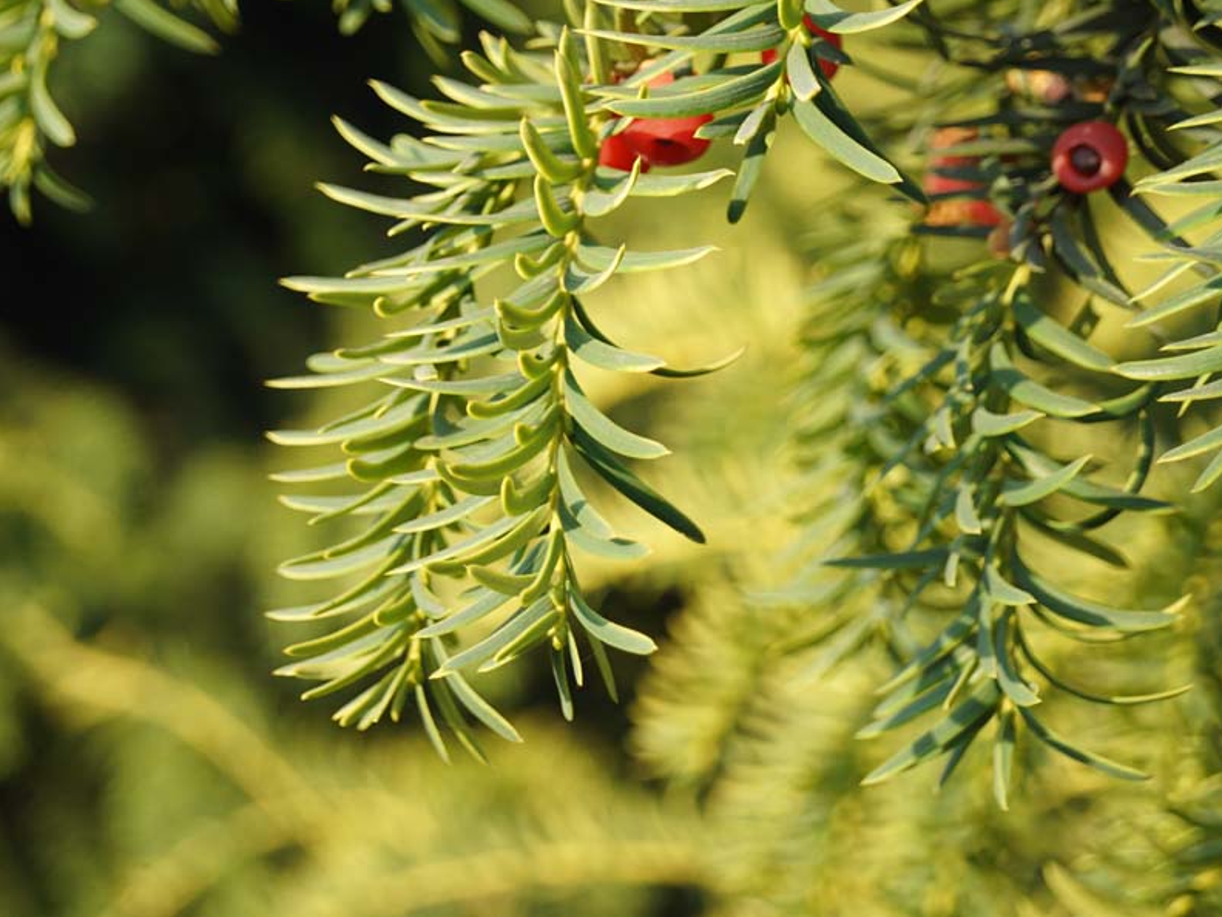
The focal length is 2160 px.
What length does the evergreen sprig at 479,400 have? 9.0 cm
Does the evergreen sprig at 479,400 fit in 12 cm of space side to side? yes
